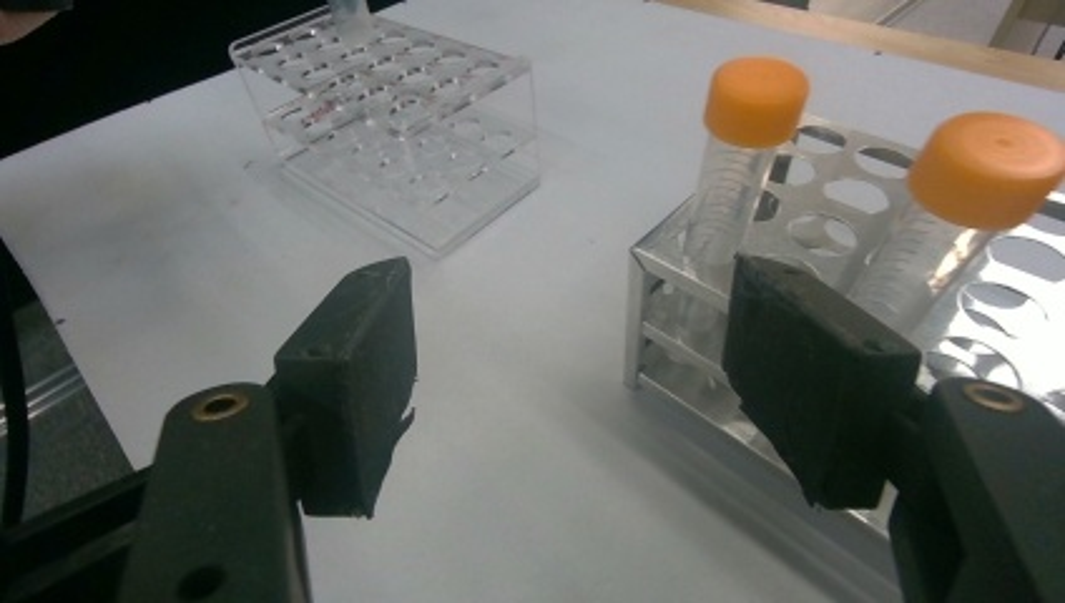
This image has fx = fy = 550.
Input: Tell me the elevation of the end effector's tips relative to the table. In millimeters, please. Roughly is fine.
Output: 97
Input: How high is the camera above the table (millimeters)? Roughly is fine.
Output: 186
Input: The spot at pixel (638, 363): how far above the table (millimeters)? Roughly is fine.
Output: 18
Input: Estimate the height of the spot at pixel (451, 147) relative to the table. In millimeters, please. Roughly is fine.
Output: 31
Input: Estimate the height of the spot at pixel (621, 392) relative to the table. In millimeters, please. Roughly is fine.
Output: 0
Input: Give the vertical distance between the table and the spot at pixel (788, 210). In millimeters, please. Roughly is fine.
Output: 75
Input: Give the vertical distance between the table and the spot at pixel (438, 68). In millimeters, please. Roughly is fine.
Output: 69
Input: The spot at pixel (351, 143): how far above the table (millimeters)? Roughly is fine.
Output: 29
